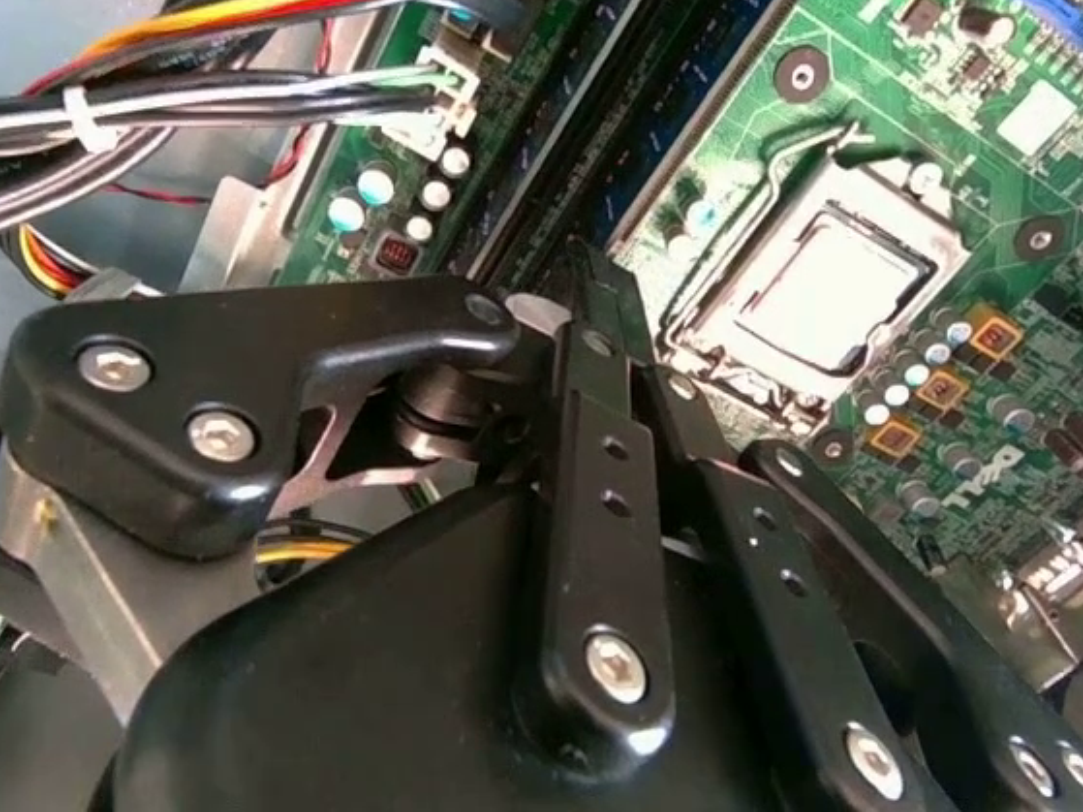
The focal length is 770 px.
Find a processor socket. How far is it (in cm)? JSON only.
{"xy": [828, 278], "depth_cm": 18.3}
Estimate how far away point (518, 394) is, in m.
0.117
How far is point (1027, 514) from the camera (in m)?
0.231
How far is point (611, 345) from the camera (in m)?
0.126
